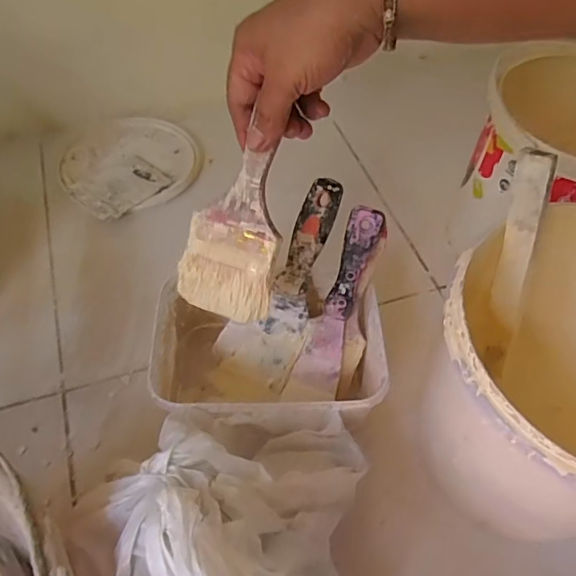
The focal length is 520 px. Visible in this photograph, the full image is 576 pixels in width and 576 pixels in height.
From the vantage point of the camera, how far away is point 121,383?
499mm

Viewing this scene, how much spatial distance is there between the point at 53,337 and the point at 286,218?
1.096 feet

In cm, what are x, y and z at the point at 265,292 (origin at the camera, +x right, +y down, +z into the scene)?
(-1.7, 0.3, 38.6)

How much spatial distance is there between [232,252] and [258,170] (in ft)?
0.202

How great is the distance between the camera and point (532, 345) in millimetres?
451

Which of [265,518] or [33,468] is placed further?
[33,468]

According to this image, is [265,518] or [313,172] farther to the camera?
[313,172]

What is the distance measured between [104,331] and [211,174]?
0.257 m

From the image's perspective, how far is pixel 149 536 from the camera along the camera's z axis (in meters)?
0.292

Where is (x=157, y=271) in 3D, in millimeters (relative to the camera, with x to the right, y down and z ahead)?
(-144, -18, 578)

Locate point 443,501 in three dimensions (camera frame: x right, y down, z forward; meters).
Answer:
(0.129, 0.177, 0.435)

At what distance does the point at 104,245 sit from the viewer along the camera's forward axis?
58.7 centimetres

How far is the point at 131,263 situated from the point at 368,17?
1.258ft

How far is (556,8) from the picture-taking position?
28.0cm

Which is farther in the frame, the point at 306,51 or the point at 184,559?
the point at 306,51

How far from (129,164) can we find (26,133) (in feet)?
0.494

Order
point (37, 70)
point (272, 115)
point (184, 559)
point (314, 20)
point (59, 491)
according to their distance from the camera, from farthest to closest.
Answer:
point (37, 70)
point (59, 491)
point (272, 115)
point (314, 20)
point (184, 559)

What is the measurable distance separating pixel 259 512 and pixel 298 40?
0.877 ft

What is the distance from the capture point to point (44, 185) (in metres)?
0.656

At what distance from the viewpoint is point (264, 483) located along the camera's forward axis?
12.47 inches

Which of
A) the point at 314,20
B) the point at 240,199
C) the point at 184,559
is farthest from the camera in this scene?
the point at 240,199

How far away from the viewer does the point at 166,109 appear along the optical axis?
2.544 feet

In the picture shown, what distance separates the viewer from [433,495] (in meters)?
0.437
